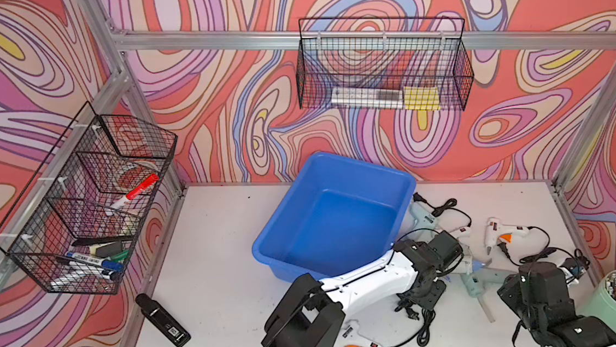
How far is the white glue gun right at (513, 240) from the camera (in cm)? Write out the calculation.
Actual span ≈ 16.0 cm
Edges: (484, 233), (542, 247)
Span in the image = √((542 - 484)² + (247 - 233)²) = 60 px
Focal length ≈ 400 px
Depth = focal length × actual span / span in the image = 400 × 16.0 / 60 = 106.7 cm
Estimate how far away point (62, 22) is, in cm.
78.1
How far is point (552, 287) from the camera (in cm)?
60.7
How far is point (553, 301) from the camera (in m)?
0.610
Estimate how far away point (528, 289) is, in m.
0.635
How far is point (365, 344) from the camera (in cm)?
89.4
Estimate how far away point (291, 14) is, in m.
0.896
